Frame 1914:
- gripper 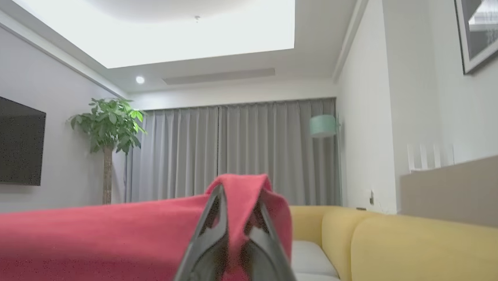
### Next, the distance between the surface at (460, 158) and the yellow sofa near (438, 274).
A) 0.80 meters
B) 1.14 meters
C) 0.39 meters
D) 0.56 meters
B

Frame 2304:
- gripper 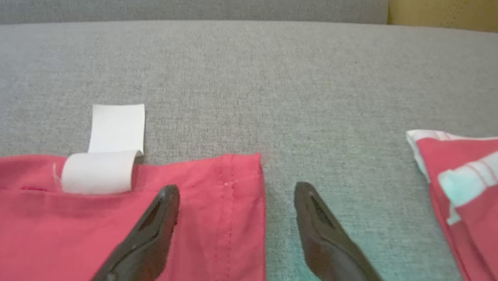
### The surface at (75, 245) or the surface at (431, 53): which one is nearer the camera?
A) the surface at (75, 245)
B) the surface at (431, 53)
A

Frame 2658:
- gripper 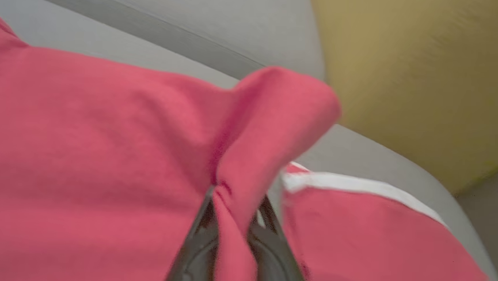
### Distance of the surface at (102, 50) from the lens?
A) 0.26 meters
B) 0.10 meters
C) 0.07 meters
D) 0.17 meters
A

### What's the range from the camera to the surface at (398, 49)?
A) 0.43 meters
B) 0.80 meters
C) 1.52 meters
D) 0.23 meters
A

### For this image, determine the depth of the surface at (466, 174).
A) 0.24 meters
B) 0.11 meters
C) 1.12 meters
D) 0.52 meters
D

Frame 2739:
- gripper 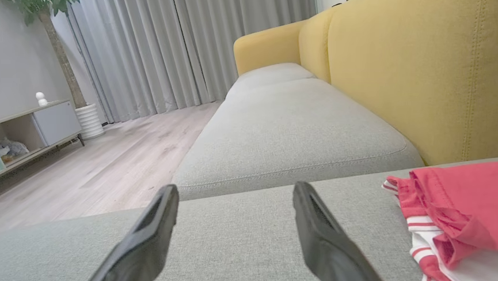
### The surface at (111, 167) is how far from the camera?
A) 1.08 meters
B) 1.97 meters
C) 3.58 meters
B

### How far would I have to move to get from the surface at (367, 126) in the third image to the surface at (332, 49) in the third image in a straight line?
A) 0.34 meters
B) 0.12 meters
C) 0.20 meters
C

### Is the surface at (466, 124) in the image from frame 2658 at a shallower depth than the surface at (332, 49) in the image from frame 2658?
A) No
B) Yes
B

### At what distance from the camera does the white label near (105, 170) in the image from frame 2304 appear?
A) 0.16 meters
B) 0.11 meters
B

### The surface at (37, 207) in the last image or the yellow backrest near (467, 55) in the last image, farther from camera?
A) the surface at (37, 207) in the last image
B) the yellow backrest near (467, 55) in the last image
A

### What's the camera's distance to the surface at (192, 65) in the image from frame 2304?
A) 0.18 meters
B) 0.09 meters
A

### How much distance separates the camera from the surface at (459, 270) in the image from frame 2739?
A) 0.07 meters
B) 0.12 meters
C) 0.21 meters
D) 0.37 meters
C

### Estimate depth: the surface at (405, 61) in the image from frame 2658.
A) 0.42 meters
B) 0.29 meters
A

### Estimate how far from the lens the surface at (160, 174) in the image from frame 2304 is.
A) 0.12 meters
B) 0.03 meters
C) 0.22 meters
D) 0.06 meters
A

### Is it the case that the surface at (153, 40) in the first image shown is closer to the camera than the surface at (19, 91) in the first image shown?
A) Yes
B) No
B

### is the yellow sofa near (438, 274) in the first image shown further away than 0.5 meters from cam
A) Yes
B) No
A

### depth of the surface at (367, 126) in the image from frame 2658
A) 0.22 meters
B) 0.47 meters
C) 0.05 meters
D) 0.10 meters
B

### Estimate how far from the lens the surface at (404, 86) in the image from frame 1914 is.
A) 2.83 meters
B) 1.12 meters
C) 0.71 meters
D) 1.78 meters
D

